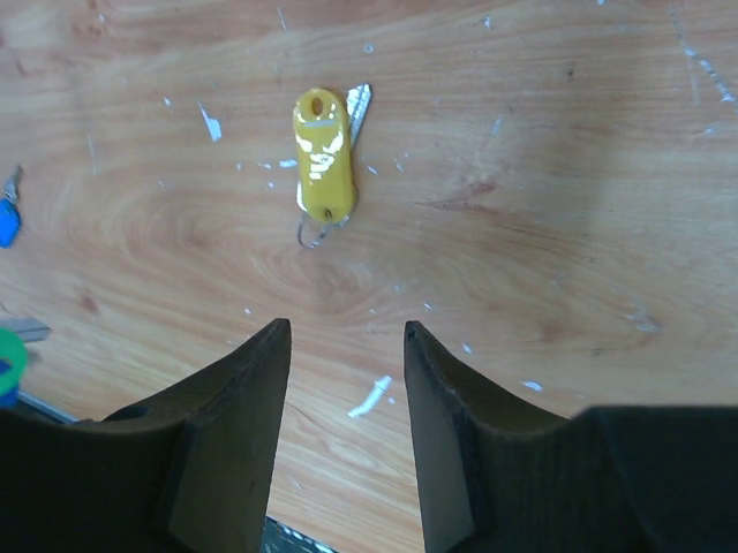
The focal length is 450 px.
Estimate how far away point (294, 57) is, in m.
0.164
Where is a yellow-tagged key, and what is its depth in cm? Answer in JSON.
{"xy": [318, 118], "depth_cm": 16.3}
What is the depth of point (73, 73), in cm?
22.7
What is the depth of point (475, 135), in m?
0.142
